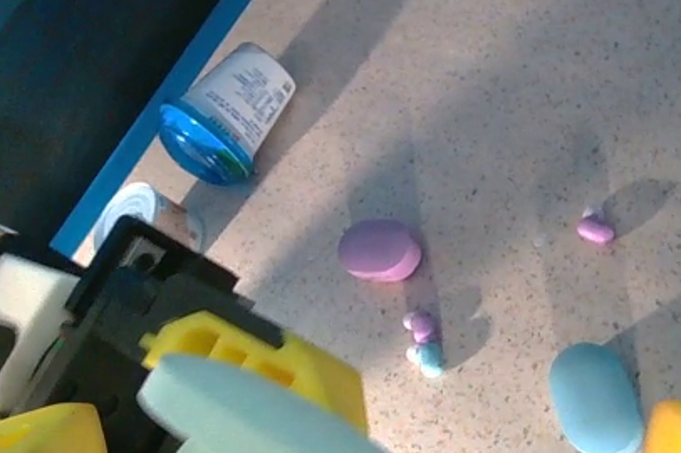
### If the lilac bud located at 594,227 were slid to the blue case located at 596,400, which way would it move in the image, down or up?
down

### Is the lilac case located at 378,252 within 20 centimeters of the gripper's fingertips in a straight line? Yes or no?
No

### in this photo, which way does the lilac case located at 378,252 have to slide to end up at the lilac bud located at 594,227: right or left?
right

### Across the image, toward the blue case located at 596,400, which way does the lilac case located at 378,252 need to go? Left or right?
right

